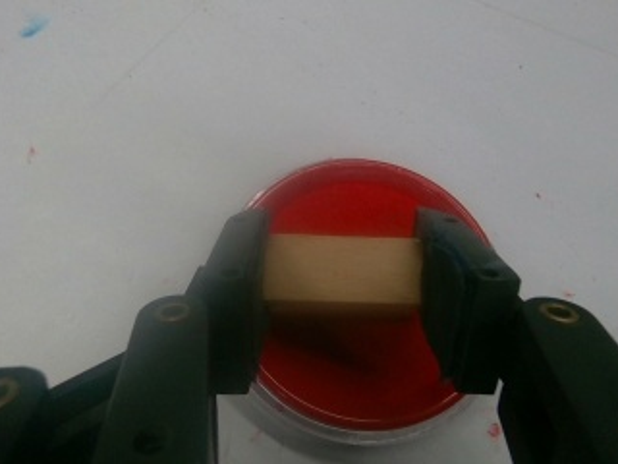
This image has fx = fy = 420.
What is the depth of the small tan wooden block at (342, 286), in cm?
8.9
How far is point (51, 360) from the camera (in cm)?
11.4
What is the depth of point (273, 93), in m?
0.158
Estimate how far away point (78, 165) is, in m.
0.140
